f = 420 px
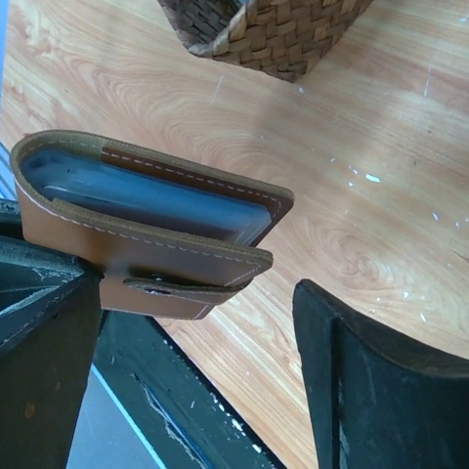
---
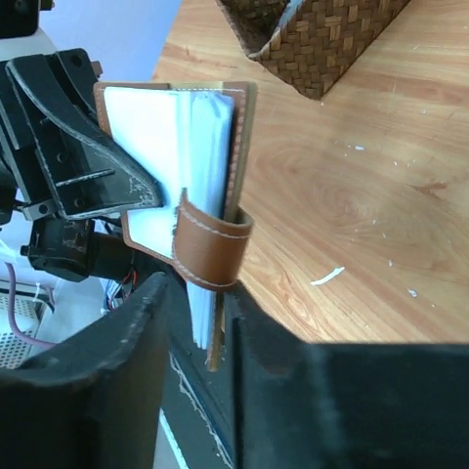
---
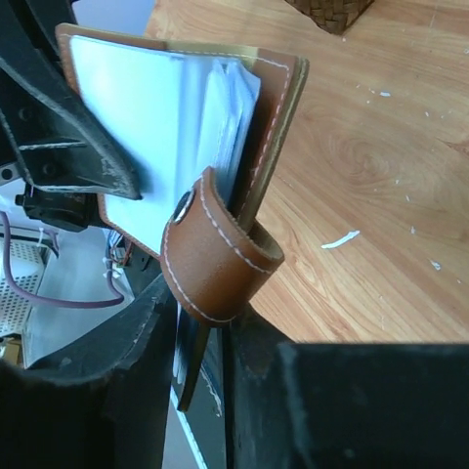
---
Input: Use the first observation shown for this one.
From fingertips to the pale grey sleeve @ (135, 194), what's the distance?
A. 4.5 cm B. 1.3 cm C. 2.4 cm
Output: A.
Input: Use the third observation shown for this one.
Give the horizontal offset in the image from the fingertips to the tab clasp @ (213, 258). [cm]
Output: right by 0.6 cm
